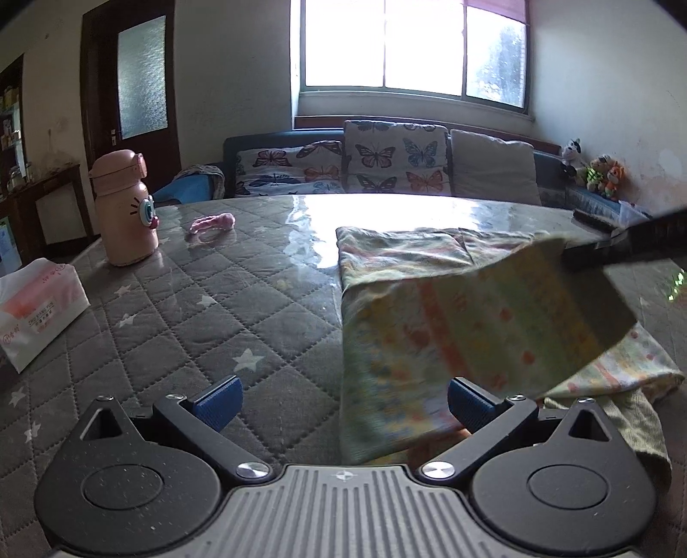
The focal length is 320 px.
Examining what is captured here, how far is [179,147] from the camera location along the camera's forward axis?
67.99 inches

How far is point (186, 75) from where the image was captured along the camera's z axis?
1.46 m

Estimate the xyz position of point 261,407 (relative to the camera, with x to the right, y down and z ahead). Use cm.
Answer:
(-5.4, 6.7, 19.0)

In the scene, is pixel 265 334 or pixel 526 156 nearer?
pixel 265 334

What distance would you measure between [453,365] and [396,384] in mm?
31

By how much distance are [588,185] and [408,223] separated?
6.457 feet

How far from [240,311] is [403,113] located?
8.350 ft

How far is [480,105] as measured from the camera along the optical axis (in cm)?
220.2

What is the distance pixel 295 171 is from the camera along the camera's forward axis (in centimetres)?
163.7

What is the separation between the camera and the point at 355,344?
18.0cm

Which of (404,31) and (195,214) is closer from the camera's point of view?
(195,214)

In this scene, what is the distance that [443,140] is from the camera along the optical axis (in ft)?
5.34

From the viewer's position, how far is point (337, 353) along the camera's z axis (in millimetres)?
233

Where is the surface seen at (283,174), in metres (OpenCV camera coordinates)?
(-0.344, -0.691, 1.617)

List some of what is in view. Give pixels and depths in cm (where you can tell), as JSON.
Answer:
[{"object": "quilted grey table", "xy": [180, 309], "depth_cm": 27.6}, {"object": "pastel patterned garment", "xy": [481, 326]}, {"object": "pink bottle", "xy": [125, 210], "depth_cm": 32.3}, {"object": "tissue pack", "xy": [39, 305]}]

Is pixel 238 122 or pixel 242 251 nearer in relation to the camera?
pixel 242 251

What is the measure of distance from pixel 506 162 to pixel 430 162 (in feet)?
1.64

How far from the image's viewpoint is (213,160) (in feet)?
5.85
